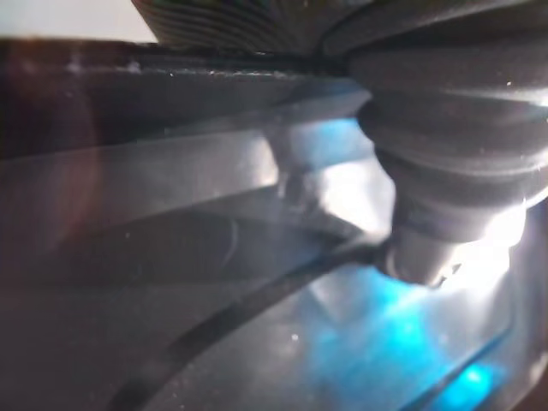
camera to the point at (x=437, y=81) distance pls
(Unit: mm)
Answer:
80
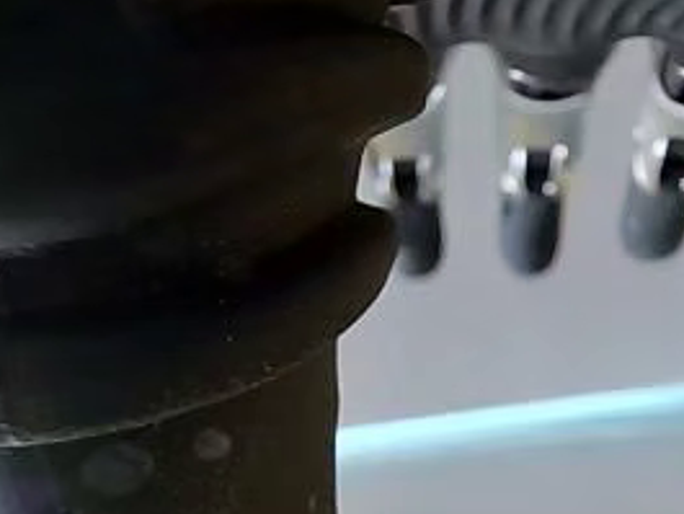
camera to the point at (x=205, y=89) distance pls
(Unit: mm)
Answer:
48
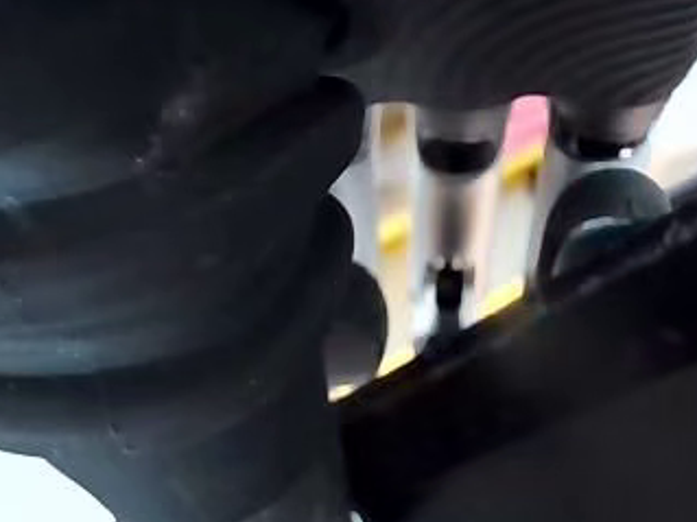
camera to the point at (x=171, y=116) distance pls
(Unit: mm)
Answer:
50
